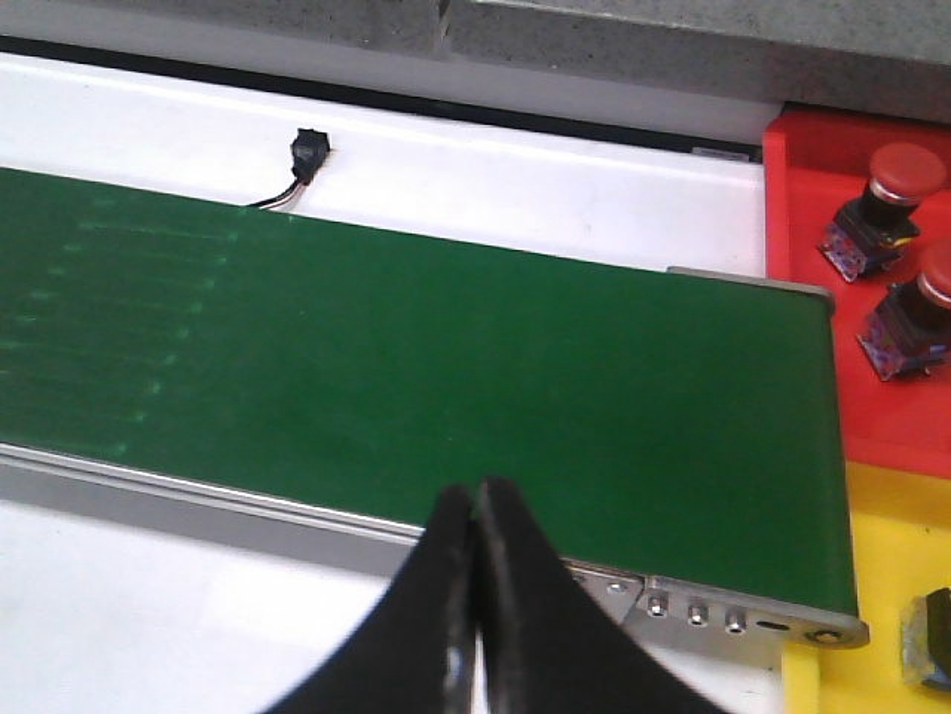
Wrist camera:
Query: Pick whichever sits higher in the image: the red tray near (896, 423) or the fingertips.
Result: The red tray near (896, 423) is higher in the image.
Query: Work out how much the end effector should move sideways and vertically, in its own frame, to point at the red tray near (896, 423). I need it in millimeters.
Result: The alignment correction needed for the red tray near (896, 423) in the end effector's frame is 220 mm to the right and 103 mm down.
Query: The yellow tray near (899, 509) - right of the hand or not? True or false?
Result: True
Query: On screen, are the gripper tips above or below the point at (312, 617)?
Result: The gripper tips appear above the point at (312, 617) in the photo.
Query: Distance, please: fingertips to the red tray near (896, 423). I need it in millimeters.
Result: Approximately 342 mm.
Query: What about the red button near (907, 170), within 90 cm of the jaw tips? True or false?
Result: True
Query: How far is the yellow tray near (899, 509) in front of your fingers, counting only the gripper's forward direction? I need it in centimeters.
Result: Still 19.6 cm.
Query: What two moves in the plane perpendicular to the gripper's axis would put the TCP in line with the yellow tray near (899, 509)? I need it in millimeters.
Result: It's 201 mm to the right and 126 mm down.
